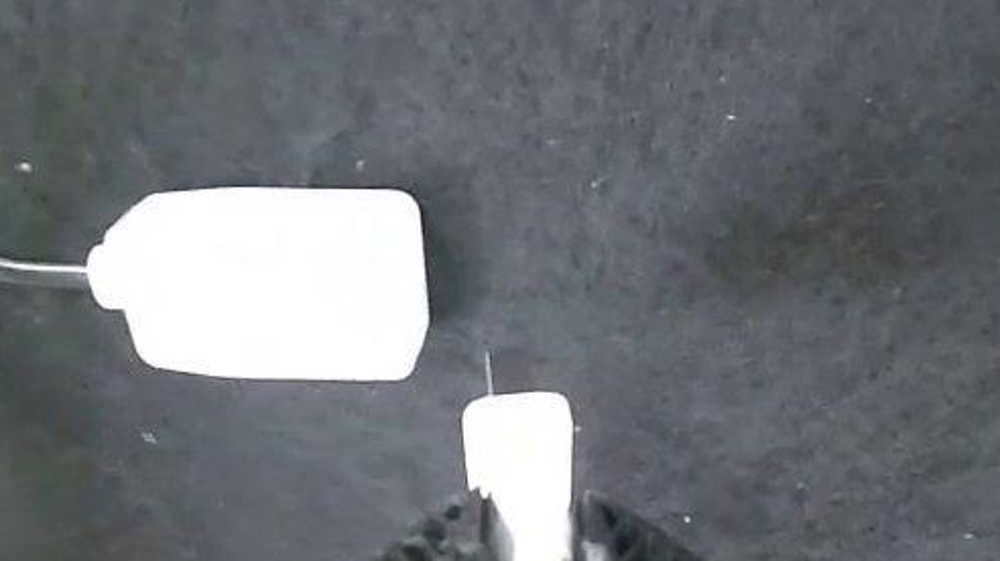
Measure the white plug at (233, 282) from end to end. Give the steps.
Physical span ≈ 5.7 cm
Edges: (90, 280), (425, 286)
Apparent span = √((425 - 90)² + (286 - 280)²) = 335 px
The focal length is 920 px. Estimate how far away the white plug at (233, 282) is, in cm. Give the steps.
Distance from the camera = focal length · physical span / apparent span = 920 · 5.7 / 335 = 15.7 cm
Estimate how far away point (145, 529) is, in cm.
20.9
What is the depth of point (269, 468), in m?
0.197
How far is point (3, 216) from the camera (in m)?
0.169
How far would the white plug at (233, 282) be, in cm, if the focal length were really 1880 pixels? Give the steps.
Distance from the camera = focal length · physical span / apparent span = 1880 · 5.7 / 335 = 32.0 cm
